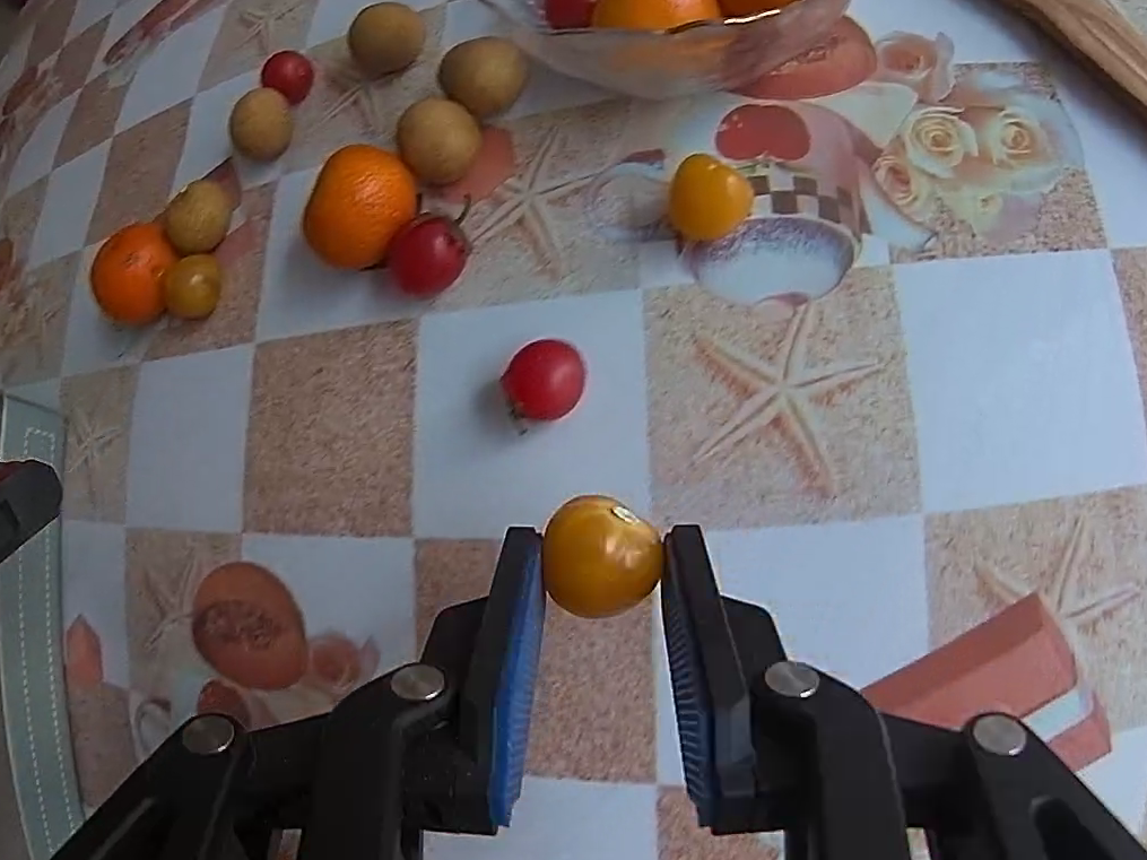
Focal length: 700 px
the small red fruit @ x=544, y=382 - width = 2.0 centimetres
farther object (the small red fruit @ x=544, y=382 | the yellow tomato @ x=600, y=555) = the small red fruit
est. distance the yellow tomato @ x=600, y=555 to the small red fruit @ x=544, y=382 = 6.2 centimetres
